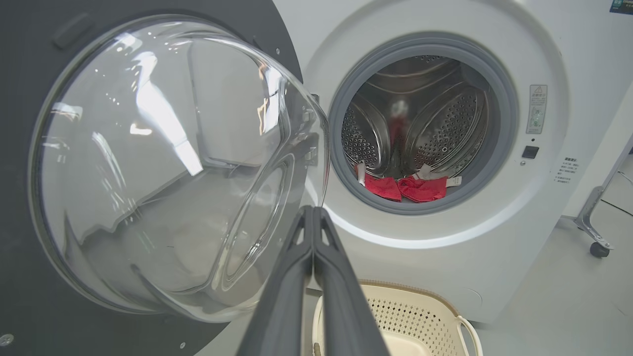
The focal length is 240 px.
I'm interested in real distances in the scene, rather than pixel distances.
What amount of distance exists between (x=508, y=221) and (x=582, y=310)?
0.510 m

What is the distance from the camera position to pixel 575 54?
315mm

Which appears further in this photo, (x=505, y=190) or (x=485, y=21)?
(x=505, y=190)

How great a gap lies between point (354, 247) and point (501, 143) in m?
0.338

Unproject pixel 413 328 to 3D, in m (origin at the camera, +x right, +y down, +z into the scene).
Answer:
(0.208, 0.336, 0.519)

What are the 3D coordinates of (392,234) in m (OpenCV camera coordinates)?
(0.160, 0.131, 0.517)

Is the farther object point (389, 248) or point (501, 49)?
point (389, 248)

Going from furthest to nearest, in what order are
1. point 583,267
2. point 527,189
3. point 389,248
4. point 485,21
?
point 583,267, point 389,248, point 527,189, point 485,21

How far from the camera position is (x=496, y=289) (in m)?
0.501

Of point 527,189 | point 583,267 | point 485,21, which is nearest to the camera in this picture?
point 485,21

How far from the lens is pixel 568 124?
350mm

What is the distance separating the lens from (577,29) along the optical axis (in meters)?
0.304

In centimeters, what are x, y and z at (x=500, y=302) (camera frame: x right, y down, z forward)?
(39.9, 28.3, 51.5)

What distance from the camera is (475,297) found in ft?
1.710

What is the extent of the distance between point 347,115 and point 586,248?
1.103 metres

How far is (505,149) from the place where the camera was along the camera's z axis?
0.398 m

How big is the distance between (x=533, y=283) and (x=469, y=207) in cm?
50.9

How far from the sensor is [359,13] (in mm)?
359

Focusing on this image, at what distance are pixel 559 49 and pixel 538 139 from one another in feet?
0.441

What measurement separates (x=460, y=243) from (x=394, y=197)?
0.503 feet

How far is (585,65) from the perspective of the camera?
316 mm

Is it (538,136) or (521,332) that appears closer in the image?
(538,136)

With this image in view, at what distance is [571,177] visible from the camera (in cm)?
37.9
